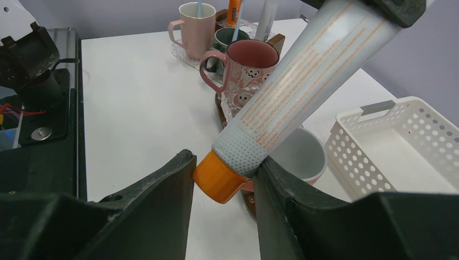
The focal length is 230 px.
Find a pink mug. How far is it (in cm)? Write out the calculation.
Location: (258, 57)
Endpoints: (214, 90), (259, 40)
Apparent span = √((259 − 214)² + (90 − 40)²) = 67 px
True span ≈ 11.7 cm
Distance = focal length × true span / apparent span = 230 × 11.7 / 67 = 40.2 cm
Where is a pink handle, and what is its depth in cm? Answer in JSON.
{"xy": [177, 23], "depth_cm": 49.9}
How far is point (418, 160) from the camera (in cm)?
45.1
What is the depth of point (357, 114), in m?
0.405
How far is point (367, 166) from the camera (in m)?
0.348
